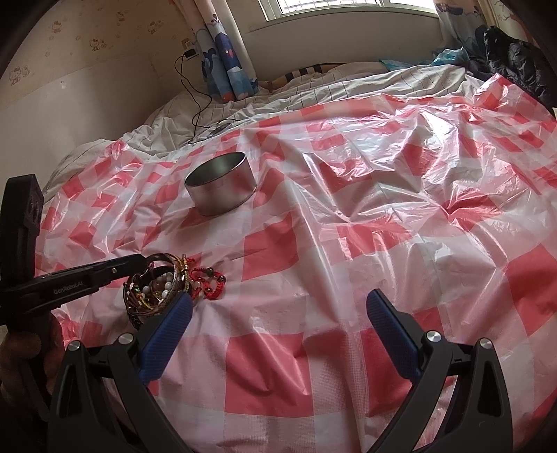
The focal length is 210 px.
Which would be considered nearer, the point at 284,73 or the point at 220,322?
the point at 220,322

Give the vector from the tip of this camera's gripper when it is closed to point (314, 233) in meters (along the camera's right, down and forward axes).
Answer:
(0.024, -0.036, 0.026)

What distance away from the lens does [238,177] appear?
0.870 feet

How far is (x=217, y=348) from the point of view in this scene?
0.126m

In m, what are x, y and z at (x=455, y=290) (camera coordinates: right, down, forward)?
(0.113, 0.037, 0.100)

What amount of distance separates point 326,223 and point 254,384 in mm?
147

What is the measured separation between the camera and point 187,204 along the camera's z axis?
0.328 m

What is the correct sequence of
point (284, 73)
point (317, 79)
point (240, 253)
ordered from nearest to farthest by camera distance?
point (240, 253)
point (317, 79)
point (284, 73)

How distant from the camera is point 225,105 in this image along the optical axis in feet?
2.649

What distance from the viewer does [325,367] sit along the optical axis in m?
0.097

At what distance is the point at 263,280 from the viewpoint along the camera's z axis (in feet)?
0.538

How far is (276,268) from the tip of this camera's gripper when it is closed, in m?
0.040

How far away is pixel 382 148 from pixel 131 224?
46.2 cm

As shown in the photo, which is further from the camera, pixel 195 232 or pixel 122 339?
pixel 195 232

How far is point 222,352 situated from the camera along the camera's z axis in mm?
123

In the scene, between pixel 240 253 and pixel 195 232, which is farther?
pixel 195 232

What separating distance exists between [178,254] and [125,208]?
30.8 cm

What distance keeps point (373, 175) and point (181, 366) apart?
10.14 inches

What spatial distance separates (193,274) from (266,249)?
8.3cm

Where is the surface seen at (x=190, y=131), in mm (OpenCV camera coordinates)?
(-388, -442, 799)

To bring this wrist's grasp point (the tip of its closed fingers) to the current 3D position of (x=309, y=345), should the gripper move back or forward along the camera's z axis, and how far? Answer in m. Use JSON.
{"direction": "back", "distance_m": 0.020}

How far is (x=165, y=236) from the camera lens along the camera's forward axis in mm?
283

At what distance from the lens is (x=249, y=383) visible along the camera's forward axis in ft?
0.339

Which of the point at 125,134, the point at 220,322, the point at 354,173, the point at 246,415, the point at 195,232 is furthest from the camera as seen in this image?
the point at 125,134

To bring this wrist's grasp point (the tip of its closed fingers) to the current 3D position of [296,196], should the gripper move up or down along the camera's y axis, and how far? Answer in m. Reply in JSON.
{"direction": "up", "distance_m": 0.071}

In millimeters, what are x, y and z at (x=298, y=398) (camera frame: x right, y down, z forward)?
(10, 88, 89)

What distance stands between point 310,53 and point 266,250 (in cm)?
112.6
